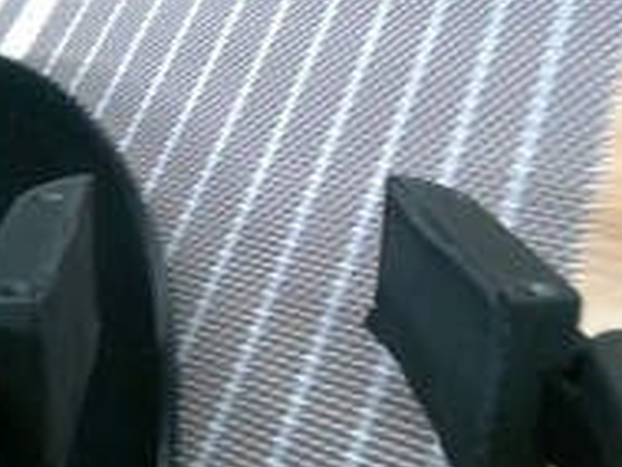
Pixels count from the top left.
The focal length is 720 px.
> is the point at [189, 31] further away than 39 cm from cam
no
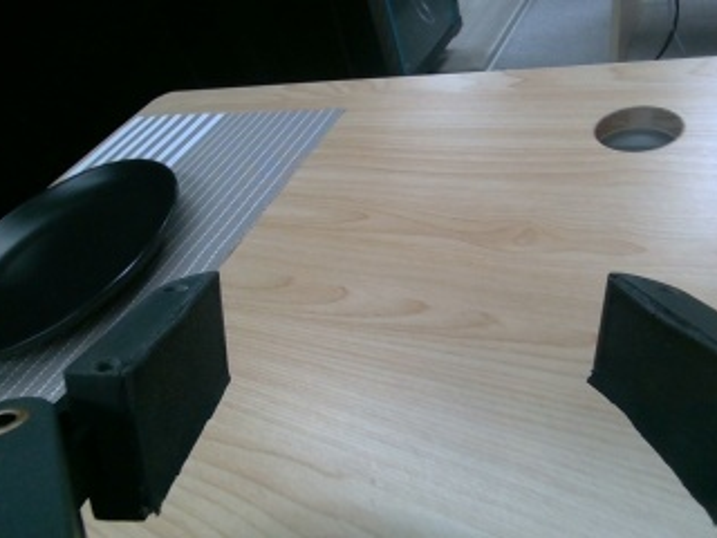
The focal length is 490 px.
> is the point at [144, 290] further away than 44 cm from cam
no
